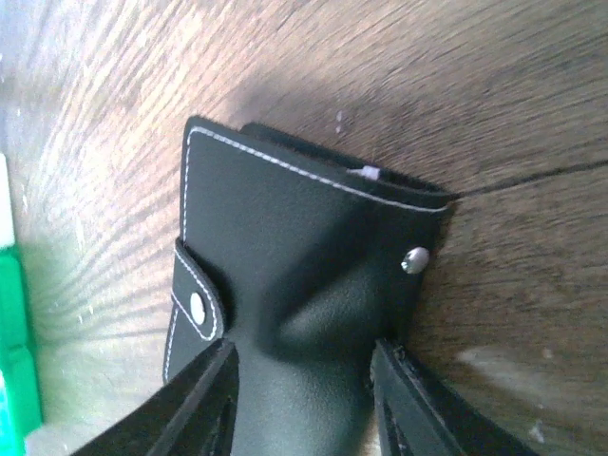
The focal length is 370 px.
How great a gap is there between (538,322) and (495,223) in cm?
2.1

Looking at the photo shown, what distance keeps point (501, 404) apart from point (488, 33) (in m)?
0.078

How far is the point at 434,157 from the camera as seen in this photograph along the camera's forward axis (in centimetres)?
8.4

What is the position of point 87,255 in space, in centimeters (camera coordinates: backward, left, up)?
(-25.9, 15.1, -1.9)

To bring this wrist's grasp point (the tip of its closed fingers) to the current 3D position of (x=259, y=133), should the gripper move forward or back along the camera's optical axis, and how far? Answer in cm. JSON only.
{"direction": "forward", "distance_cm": 2.4}

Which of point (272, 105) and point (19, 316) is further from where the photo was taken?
point (19, 316)

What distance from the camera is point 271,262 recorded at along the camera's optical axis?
0.097m

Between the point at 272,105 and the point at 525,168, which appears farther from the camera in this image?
the point at 272,105

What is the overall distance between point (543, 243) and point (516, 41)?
0.129 feet

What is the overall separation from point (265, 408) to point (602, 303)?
88 mm

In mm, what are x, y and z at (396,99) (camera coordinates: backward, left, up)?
(-88, -23, 31)

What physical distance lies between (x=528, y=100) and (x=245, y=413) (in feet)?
0.369

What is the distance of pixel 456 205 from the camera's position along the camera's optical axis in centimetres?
8.2

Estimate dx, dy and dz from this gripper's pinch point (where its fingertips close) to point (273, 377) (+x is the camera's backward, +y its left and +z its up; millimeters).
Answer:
(-10, 10, -8)

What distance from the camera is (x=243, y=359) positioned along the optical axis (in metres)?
0.111

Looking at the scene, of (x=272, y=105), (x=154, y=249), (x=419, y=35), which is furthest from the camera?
(x=154, y=249)

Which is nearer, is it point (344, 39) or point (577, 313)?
point (577, 313)

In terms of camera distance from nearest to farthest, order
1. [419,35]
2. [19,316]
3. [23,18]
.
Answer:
[419,35]
[23,18]
[19,316]

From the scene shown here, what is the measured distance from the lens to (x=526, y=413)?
0.078m

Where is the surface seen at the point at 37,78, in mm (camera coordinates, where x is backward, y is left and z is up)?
(-285, 205, 116)

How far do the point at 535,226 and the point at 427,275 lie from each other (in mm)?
26

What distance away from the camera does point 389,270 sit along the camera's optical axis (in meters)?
0.084

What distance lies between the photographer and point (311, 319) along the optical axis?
0.094 m

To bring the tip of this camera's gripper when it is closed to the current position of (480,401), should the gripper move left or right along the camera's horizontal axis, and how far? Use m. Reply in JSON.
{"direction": "right", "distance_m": 0.039}

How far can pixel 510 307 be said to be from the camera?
77 mm

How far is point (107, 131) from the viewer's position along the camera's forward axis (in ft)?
0.676

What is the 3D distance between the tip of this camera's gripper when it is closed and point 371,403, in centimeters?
2.1
